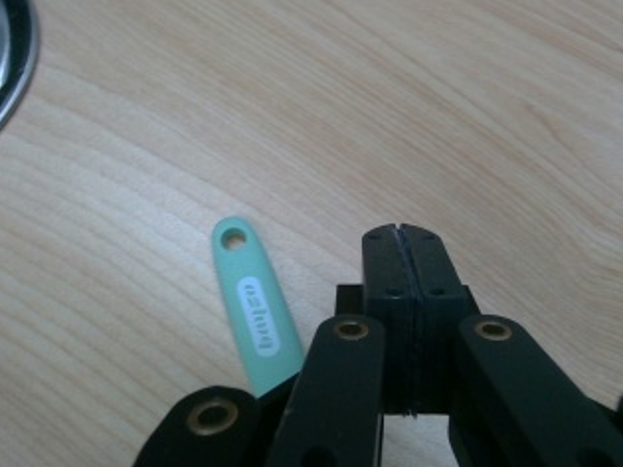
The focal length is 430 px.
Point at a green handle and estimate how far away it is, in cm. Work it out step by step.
Pixel: (258, 317)
Edges: (228, 312), (280, 293)
Span in pixels = sqrt((280 - 228)^2 + (312 - 293)^2) = 55 px
Real span: about 1.7 cm
Depth = focal length * real span / span in pixels = 430 * 1.7 / 55 = 13.3 cm
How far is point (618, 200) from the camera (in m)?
0.164
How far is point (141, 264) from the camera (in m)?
0.137
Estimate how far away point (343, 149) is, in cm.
16.0
